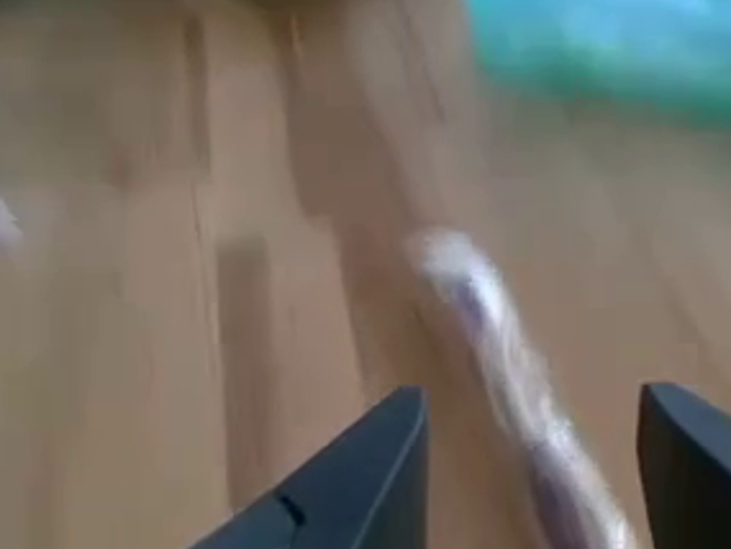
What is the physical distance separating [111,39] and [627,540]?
336 mm

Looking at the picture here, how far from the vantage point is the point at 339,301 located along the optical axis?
11.76 inches

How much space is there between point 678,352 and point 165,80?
0.261 m

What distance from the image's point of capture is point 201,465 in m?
0.260

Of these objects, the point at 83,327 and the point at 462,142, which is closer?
the point at 83,327

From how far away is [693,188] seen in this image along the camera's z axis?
32.1 centimetres

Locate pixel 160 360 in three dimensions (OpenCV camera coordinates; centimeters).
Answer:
(-6.7, 2.9, 28.9)

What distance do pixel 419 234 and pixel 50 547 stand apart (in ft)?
0.522

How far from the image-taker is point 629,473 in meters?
0.242

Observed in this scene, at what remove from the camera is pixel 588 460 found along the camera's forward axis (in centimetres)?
24.6

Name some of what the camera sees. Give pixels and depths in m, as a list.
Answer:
- toothbrush (514, 414): 0.260 m

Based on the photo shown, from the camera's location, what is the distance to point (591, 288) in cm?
29.1

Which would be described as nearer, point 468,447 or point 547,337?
point 468,447

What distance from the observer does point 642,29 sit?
0.322 metres

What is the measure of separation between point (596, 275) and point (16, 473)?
0.654ft

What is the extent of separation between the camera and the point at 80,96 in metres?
0.394

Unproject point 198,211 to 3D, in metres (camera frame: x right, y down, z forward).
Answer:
(-0.064, -0.025, 0.336)

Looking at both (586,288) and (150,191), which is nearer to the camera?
(586,288)
